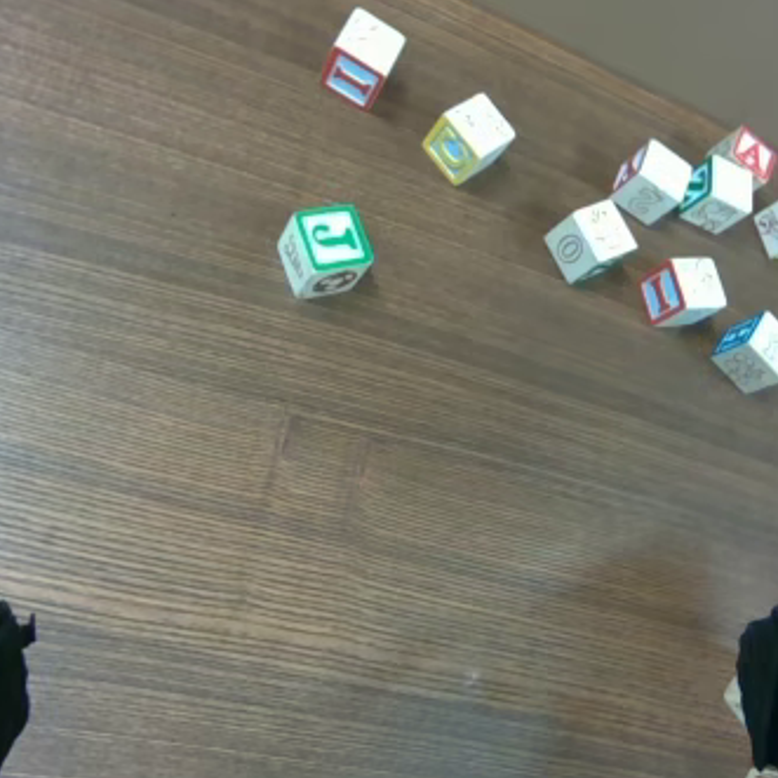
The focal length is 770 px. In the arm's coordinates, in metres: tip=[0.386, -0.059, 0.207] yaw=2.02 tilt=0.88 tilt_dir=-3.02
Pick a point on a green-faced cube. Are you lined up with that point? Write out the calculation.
Green-faced cube: pixel (327, 252)
Spot straight below the gripper: (181, 655)
Offset right in the picture ≈ 0.041 m
Offset up in the picture ≈ 0.164 m
Picture right, in the arm's axes = (cos(yaw), sin(yaw)) = (cos(2.02), sin(2.02)) = (-0.434, 0.901)
Picture up, in the arm's axes = (-sin(yaw), cos(yaw)) = (-0.901, -0.434)
Move = offset right × picture right + offset up × picture up = 0.041 × (-0.434, 0.901) + 0.164 × (-0.901, -0.434) = (-0.166, -0.034) m
Goal = tip + move = (0.386, -0.059) + (-0.166, -0.034) = (0.220, -0.093) m
Distance to move = √((-0.166)² + (-0.034)²) = 0.169 m
Lined up (within 0.02 m)? 0.169 ≥ 0.02, so no
